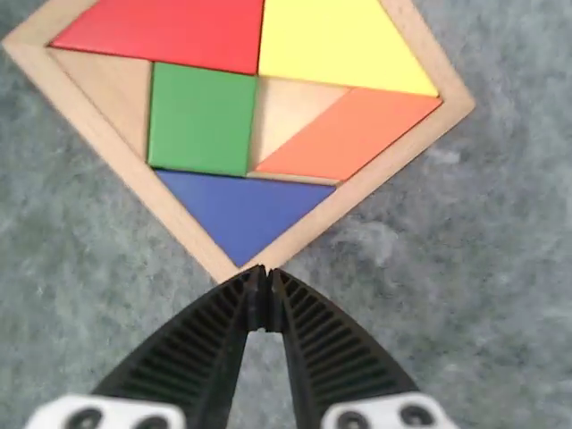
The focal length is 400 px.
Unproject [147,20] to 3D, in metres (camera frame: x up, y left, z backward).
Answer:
(0.067, 0.051, -0.140)

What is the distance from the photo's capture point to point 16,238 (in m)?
0.155

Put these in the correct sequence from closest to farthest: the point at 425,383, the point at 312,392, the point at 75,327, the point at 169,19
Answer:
the point at 312,392, the point at 169,19, the point at 75,327, the point at 425,383

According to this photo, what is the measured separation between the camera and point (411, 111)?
0.159 metres

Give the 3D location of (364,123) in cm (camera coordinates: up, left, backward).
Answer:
(3.6, -2.7, -15.7)

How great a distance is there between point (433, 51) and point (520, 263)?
102 mm

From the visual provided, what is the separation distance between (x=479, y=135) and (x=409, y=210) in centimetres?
4.3

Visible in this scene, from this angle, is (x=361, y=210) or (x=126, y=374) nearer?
(x=126, y=374)

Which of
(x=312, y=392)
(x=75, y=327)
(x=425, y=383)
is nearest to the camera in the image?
(x=312, y=392)

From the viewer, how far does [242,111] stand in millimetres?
149

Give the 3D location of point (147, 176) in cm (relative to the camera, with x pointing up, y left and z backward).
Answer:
(1.4, 5.5, -14.9)

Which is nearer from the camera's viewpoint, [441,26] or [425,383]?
[441,26]

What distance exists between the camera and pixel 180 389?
8.1 centimetres

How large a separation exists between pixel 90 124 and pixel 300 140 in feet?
0.249

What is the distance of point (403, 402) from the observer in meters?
0.075

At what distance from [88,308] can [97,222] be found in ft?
0.116

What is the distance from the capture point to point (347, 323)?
10.1cm

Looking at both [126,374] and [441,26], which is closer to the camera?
[126,374]

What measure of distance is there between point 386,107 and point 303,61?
0.120 ft

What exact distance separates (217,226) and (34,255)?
2.82 inches

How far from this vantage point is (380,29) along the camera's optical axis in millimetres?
153

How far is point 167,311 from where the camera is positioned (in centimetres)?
16.6

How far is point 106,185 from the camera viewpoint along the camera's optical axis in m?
0.155
